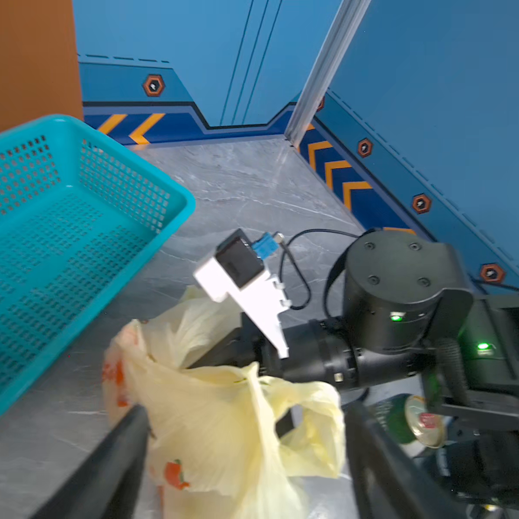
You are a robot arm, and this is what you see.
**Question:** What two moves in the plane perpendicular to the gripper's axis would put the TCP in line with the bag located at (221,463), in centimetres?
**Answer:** 1.8cm left, 11.3cm down

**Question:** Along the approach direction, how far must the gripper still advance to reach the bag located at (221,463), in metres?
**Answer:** 0.050m

